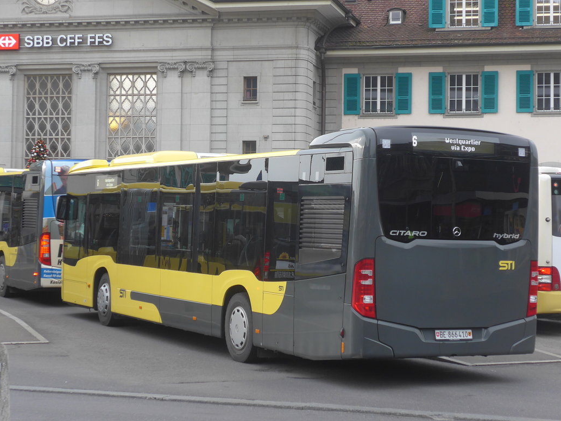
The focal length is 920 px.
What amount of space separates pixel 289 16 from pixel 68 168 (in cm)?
1659

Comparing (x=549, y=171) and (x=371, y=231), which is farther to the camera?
(x=549, y=171)

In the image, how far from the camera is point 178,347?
1337 cm

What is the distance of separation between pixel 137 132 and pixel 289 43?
280 inches

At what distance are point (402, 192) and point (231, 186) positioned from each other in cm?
296

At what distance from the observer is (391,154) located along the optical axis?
9766 millimetres

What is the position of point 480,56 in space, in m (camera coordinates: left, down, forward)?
(-7.49, -5.74, 34.41)

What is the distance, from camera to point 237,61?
3492 cm

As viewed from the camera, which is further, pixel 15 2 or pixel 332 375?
pixel 15 2

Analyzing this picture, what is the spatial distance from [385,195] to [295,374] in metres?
2.57

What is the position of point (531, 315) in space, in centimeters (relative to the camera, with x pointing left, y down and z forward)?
(-288, 120, 1058)

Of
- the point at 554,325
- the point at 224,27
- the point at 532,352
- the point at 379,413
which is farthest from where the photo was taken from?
the point at 224,27

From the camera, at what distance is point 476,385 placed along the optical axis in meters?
10.1

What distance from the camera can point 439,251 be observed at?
32.5 feet

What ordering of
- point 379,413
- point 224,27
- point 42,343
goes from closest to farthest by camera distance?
point 379,413 → point 42,343 → point 224,27

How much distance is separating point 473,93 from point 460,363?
24.4m

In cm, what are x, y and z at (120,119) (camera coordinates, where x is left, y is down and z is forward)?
(634, -360, 3671)

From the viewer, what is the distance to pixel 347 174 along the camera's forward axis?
388 inches

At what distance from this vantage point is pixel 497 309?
33.6 feet

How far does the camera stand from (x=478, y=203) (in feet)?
33.3

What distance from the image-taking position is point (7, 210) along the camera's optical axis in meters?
21.0

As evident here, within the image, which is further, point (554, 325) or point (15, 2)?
point (15, 2)

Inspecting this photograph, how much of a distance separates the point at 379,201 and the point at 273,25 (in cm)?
2574
